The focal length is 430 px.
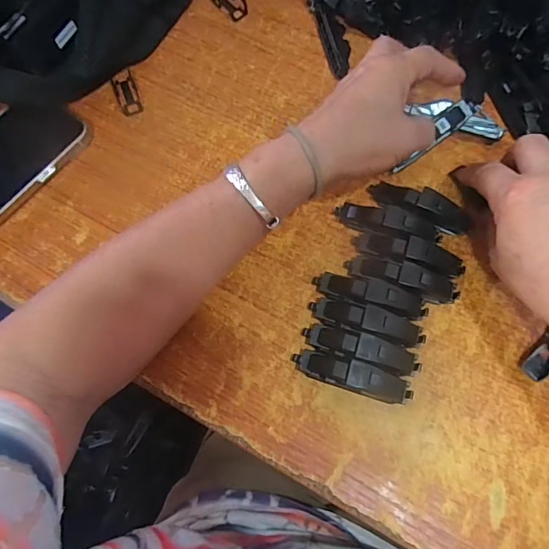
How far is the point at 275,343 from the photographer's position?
319 mm

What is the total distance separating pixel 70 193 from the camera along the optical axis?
1.192 feet

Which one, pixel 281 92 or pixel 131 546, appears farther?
pixel 281 92

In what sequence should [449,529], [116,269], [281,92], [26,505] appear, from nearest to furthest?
[26,505] → [116,269] → [449,529] → [281,92]

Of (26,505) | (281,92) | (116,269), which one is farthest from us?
(281,92)

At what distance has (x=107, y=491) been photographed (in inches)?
25.43

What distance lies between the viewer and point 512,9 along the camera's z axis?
356mm

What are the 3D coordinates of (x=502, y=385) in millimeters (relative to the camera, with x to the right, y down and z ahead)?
(160, 78, 305)

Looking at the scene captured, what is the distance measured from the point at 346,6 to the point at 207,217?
27.2cm

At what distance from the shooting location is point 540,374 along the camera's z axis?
30.2 centimetres

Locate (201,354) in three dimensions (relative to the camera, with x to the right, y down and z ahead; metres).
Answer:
(-0.053, 0.058, 0.317)

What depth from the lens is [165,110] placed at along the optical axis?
388 mm

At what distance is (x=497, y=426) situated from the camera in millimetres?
296

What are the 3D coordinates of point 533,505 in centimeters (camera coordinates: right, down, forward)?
(16.7, 14.9, 28.1)

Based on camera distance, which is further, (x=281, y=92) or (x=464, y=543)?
(x=281, y=92)

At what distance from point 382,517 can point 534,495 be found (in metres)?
0.100

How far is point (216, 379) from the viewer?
0.311 metres

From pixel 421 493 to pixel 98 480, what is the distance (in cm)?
53.4

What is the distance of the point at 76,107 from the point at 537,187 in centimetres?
37.0

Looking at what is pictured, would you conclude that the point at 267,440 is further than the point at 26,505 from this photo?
Yes

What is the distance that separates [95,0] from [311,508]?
491 millimetres

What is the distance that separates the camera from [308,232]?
0.346m

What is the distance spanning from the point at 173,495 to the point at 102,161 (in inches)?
13.01
